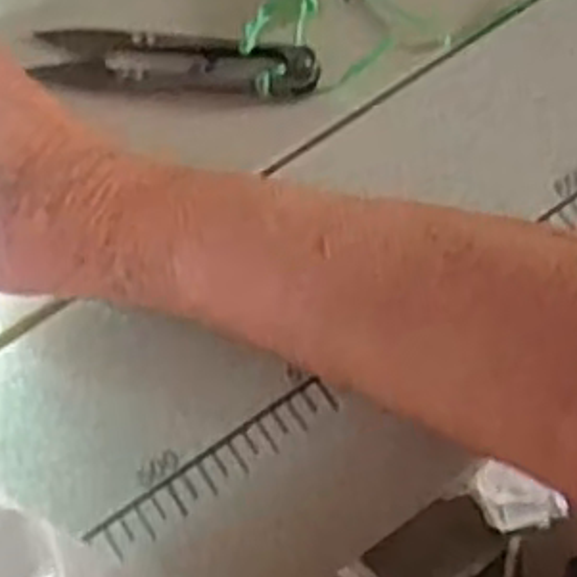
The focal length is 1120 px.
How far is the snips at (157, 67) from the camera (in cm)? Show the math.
Edges: (35, 65), (318, 84)
Real size ≈ 9.3 cm
Apparent size = √((318 − 35)² + (84 − 65)²) = 284 px
Depth = focal length × real size / apparent size = 1120 × 9.3 / 284 = 36.7 cm
